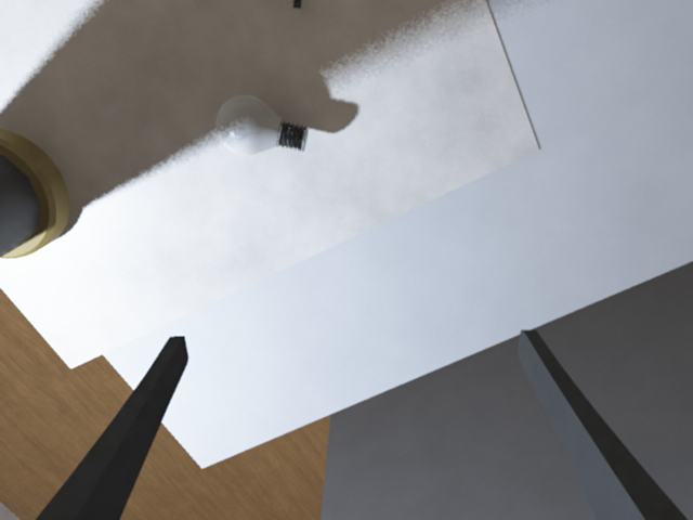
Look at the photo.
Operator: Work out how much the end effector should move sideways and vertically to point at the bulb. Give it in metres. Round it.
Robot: left: 0.06 metres, up: 0.02 metres
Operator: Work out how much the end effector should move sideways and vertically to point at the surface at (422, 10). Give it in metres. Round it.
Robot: right: 0.04 metres, up: 0.09 metres
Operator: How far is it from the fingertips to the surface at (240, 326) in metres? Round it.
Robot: approx. 0.27 metres
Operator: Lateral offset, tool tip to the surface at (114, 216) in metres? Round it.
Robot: left: 0.17 metres
